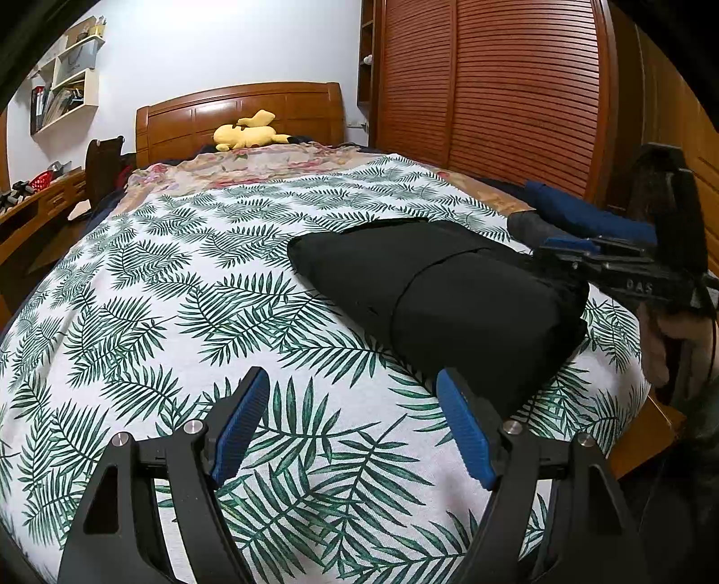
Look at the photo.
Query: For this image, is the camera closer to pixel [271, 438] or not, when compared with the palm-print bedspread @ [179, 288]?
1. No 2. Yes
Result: 2.
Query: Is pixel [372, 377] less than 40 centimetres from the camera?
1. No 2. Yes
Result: 2.
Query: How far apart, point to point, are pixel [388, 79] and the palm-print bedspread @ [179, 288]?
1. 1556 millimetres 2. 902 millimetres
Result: 1.
